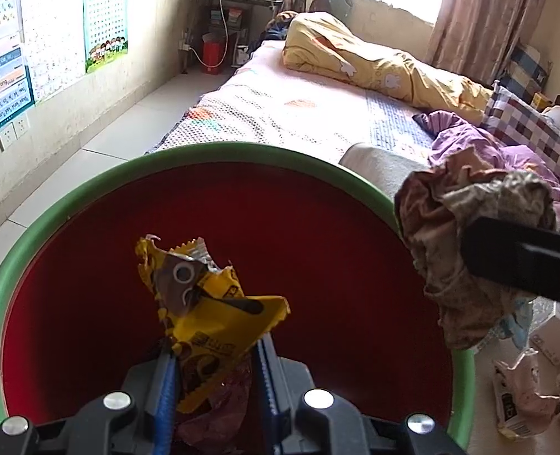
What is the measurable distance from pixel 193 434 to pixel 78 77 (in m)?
1.635

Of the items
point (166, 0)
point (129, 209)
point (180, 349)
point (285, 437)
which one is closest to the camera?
point (285, 437)

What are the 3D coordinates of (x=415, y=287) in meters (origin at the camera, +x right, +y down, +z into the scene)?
(0.080, 0.033, 0.187)

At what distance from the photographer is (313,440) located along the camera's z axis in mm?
66

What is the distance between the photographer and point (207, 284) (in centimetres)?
10.1

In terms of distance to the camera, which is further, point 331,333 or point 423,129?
point 423,129

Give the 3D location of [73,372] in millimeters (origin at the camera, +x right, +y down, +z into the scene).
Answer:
(-112, 80, 149)

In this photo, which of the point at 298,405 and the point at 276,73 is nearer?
the point at 298,405

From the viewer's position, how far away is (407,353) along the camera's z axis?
0.598ft

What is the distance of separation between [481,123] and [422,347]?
173.8cm

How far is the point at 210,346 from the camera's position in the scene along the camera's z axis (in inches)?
3.69

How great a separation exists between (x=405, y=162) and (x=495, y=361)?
0.244 metres

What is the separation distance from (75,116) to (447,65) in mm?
2623

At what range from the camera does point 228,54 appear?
2.450 meters

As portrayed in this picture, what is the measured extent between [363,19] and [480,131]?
1.640m

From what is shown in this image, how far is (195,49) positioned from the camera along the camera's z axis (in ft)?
7.723

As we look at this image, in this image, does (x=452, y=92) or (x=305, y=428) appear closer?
(x=305, y=428)

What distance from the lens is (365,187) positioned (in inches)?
8.00

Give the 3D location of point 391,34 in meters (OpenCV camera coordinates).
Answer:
(0.951, -1.521, 2.299)

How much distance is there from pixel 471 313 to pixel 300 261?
5.51 inches

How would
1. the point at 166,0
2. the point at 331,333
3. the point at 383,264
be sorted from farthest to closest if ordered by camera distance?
the point at 166,0 > the point at 331,333 > the point at 383,264

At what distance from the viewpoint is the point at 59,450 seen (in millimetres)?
51

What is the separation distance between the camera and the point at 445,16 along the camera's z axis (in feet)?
6.601
